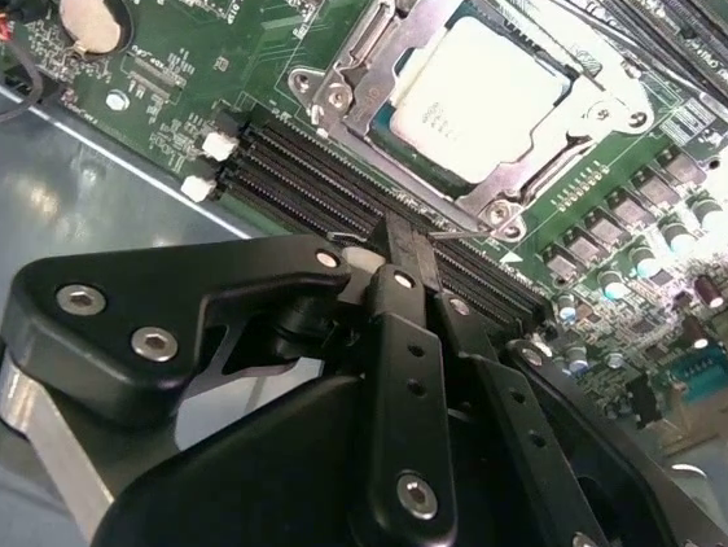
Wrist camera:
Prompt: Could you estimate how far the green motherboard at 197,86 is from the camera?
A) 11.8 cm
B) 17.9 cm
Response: B

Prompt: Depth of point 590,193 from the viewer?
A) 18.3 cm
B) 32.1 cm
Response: A

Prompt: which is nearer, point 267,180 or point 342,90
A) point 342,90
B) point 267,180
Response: A

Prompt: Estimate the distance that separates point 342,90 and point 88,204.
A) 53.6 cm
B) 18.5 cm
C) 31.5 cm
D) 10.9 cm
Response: D

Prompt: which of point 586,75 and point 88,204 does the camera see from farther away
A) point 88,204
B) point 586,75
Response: A

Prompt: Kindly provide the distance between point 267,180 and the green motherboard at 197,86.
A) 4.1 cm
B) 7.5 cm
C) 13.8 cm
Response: A

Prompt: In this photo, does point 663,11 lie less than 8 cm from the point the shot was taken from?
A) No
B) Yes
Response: A

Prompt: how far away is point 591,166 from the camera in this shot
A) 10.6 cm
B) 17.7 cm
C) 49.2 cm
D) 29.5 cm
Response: B

